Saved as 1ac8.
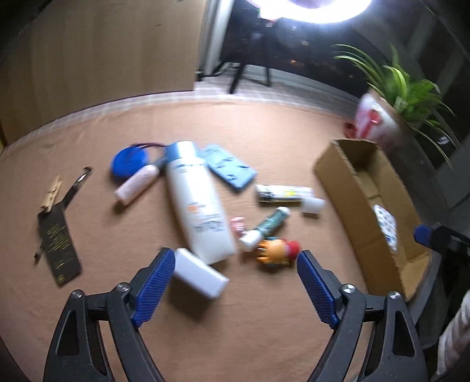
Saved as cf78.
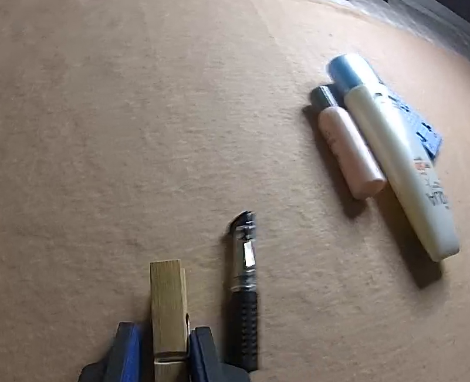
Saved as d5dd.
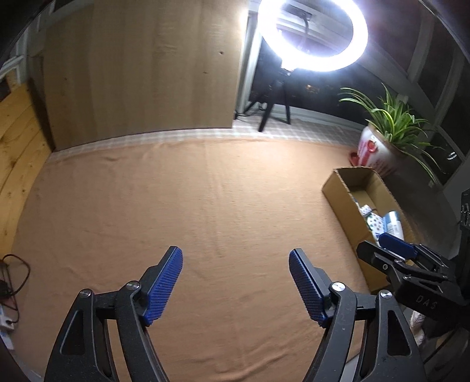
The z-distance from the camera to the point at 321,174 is 16 inches.
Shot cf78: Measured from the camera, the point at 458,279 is 8 inches away.
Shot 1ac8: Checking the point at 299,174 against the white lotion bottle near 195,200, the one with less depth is the white lotion bottle near 195,200.
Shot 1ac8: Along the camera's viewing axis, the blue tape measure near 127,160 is 8 inches out.
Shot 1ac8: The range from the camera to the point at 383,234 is 7 inches.
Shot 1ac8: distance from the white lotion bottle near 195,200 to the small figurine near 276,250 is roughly 4 inches
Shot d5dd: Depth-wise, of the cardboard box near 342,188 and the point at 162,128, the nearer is the cardboard box near 342,188.
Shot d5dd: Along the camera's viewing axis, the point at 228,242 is 11 inches out.
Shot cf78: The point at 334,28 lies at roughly 12 inches from the camera.
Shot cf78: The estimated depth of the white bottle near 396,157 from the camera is 8 inches.
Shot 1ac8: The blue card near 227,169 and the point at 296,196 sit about 4 inches from each other.
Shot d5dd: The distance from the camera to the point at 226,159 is 15 inches.
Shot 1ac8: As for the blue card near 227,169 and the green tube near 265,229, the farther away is the blue card.
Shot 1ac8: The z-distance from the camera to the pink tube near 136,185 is 7 inches.
